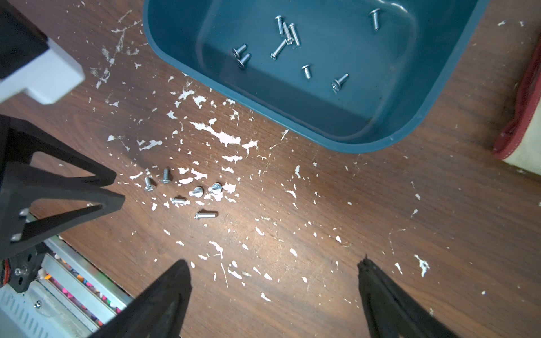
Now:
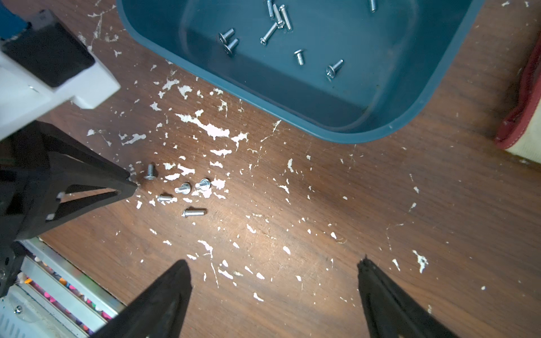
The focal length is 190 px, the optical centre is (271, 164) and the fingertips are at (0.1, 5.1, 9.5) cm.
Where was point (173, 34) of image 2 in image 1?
[190, 48]
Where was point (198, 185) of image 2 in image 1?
[210, 189]
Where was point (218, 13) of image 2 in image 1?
[232, 30]
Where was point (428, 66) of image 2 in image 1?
[427, 81]
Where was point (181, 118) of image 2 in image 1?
[195, 126]
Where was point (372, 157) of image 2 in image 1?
[375, 165]
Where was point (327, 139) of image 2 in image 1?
[332, 148]
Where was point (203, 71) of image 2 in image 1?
[215, 82]
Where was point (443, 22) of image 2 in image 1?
[441, 40]
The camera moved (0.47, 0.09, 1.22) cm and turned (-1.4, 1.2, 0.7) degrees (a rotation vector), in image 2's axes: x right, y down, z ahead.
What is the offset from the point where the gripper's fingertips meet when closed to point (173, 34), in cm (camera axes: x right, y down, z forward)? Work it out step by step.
Same point in image 1: (190, 48)
Lens distortion: small
With the camera's turn undone = (190, 48) rotated by (1.4, -1.2, -0.7) degrees = (182, 41)
Shift in x = 182 − 173 = 9 px, too small to triangulate
Depth ≈ 19.7 cm
Right of the camera ≈ -10.2 cm
Down from the camera ≈ -12.6 cm
From the fingertips = (right, down, depth) − fingertips = (-10.2, -12.6, 19.7) − (0.1, 5.1, 9.5) = (-10.3, -17.7, 10.2) cm
Between the fingers? no
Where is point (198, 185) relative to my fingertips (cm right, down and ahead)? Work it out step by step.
Same point in image 1: (210, 189)
Lens distortion: small
With the camera's turn undone = (210, 189) rotated by (1.4, -1.2, -0.7) degrees = (206, 185)
Shift in x = 206 − 198 = 8 px, too small to triangulate
Depth ≈ 19.9 cm
Right of the camera ≈ -7.7 cm
Down from the camera ≈ 2.0 cm
From the fingertips = (right, down, depth) − fingertips = (-7.7, 2.0, 19.9) − (0.1, 5.1, 9.5) = (-7.8, -3.1, 10.4) cm
Between the fingers? no
